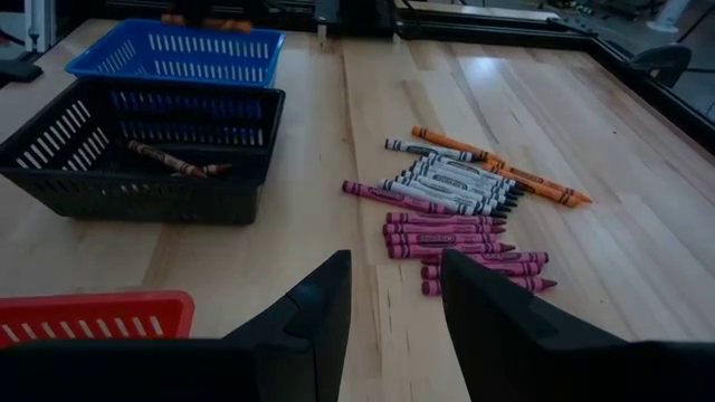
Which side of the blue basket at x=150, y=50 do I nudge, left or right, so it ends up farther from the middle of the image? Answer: right
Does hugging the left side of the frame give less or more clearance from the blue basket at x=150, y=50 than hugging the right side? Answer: less
